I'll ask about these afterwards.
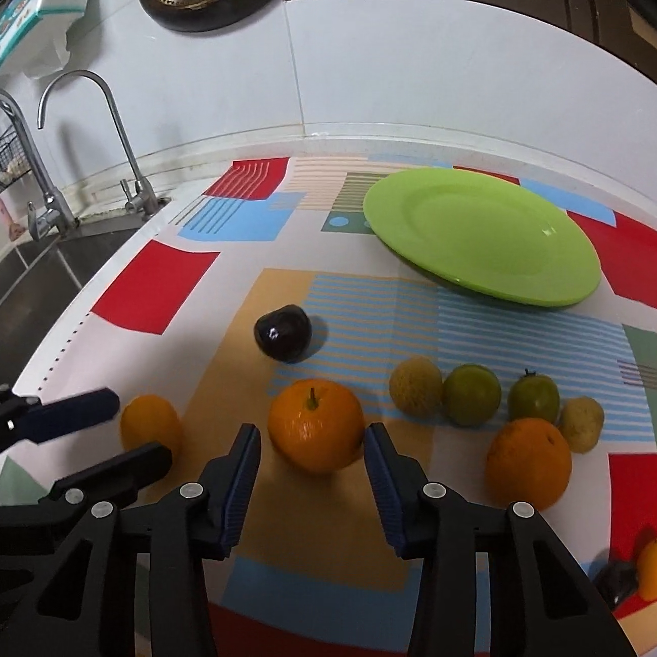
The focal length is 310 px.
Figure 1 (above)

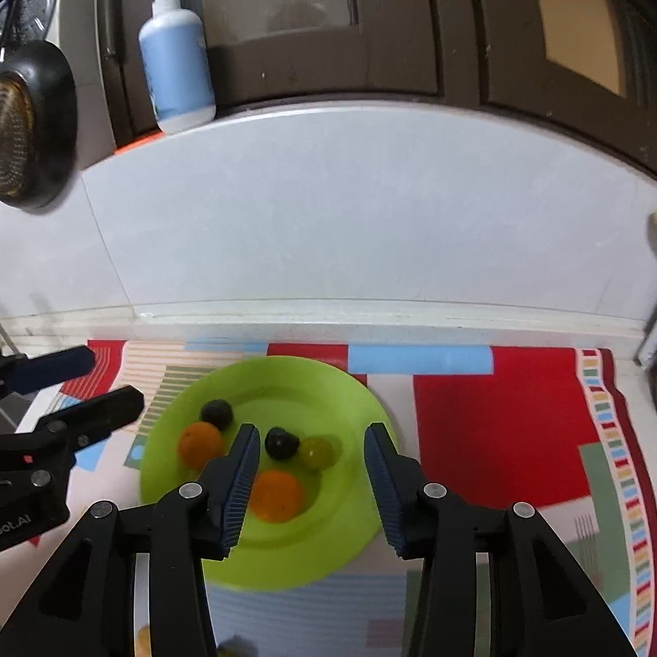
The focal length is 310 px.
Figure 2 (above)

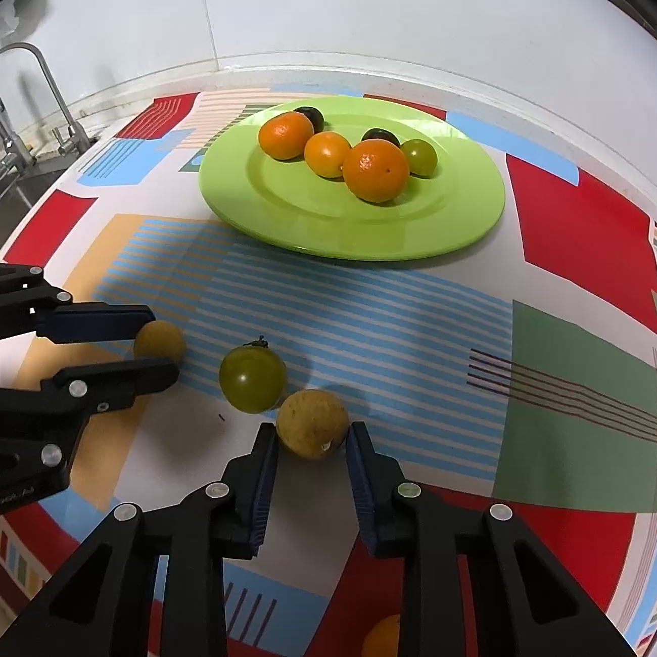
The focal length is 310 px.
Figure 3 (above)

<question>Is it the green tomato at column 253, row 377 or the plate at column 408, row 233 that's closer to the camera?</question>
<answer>green tomato</answer>
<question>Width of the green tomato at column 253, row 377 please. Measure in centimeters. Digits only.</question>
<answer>2.8</answer>
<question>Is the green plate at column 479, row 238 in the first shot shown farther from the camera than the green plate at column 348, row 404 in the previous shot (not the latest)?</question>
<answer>no</answer>
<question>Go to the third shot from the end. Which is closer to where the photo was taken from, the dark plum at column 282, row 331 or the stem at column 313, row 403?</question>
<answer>stem</answer>
